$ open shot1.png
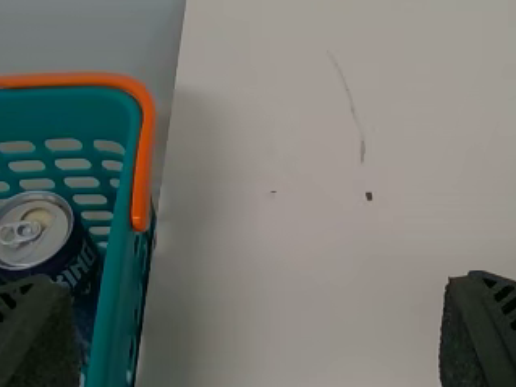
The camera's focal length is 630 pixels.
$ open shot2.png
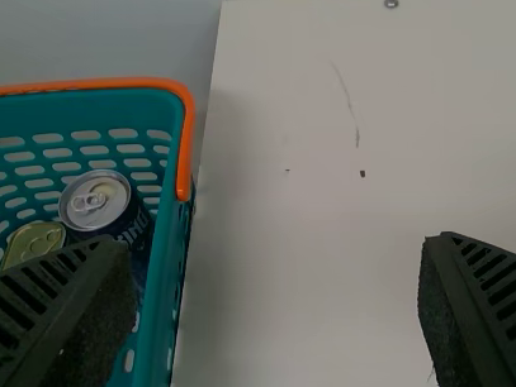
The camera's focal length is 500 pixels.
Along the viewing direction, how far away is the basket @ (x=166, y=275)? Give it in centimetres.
I'd estimate 29.1 centimeters.
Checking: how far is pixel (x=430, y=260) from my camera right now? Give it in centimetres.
Depth: 10.7 centimeters.
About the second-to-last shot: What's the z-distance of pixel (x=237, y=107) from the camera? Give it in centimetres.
I'd estimate 43.5 centimeters.
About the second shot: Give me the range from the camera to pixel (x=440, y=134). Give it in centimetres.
38.8 centimeters from the camera.
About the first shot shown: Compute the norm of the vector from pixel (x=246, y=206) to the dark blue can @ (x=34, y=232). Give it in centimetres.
About 12.5 centimeters apart.
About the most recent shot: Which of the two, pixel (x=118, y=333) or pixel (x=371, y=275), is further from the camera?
Probably pixel (x=371, y=275).
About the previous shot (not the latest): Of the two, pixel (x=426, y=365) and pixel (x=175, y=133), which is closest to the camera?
Should be pixel (x=426, y=365).
